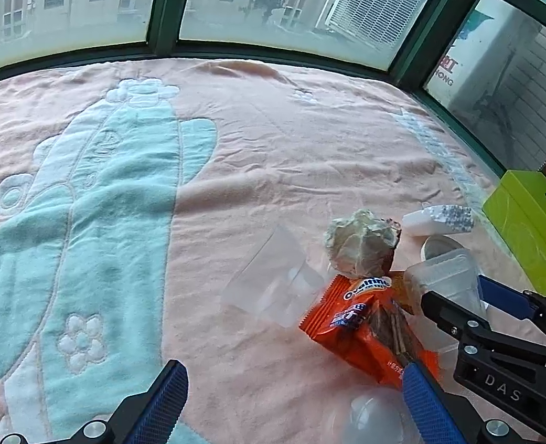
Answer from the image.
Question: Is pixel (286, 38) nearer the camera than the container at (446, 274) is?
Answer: no

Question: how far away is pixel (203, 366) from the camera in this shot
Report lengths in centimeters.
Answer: 18.2

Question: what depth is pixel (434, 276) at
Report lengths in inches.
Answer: 7.9

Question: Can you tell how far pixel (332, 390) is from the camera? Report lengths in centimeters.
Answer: 19.0

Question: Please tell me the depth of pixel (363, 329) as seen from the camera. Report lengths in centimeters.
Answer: 17.8

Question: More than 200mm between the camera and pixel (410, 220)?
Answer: yes

